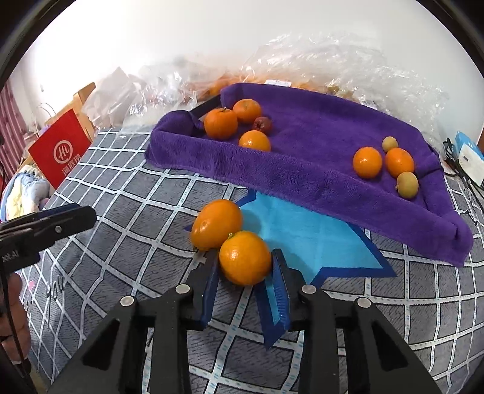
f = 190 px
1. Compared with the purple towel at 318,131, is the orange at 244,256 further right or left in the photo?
left
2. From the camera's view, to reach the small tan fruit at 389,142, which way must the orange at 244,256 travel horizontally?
right
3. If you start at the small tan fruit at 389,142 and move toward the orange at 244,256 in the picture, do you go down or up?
down
